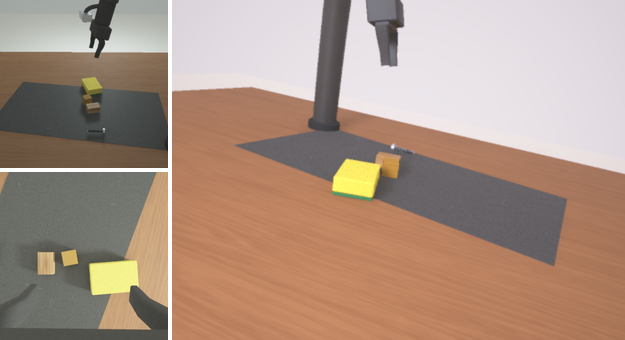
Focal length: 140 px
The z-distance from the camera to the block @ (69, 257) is 30.6 cm.
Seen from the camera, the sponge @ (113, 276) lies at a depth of 30.8 cm.
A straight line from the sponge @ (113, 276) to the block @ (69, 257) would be 10.4 cm long.
